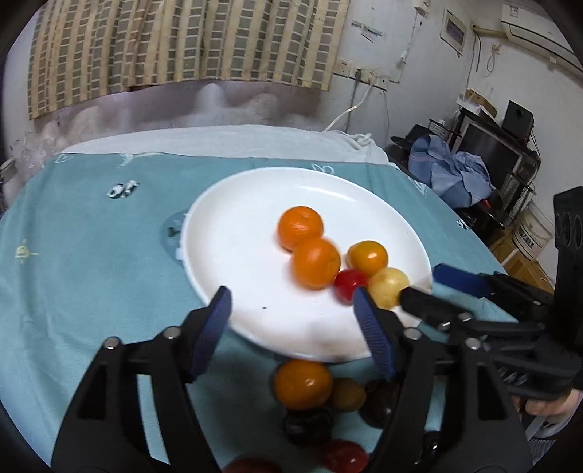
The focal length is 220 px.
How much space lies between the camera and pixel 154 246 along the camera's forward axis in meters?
0.194

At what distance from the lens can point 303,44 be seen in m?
0.631

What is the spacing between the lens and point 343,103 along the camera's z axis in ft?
3.195

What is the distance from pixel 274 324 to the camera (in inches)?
6.29

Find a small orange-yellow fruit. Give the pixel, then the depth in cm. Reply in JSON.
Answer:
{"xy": [367, 258], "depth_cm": 19.7}

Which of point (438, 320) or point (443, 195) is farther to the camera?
point (443, 195)

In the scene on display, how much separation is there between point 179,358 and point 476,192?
1081 mm

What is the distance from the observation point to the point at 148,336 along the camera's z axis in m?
0.132

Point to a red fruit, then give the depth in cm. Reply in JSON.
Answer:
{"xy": [349, 284], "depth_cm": 17.3}

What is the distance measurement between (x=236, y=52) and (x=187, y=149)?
1.824 ft

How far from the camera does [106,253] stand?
0.566 feet

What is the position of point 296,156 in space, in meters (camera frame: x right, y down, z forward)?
(0.010, -0.146, 0.420)

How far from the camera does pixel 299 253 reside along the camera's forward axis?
0.185 metres

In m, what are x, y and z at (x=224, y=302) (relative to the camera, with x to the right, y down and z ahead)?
(-0.033, 0.035, 0.102)

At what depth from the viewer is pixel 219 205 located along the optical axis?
23.4 centimetres

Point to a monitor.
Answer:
[488,145]

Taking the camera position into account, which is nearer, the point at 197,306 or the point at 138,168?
the point at 197,306

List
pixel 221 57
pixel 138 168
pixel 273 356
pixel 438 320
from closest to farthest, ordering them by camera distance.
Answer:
pixel 438 320
pixel 273 356
pixel 138 168
pixel 221 57

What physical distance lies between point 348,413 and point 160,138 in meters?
0.552

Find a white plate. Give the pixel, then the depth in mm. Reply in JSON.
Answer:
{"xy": [233, 232], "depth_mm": 228}

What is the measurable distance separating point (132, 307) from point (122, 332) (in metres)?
0.024
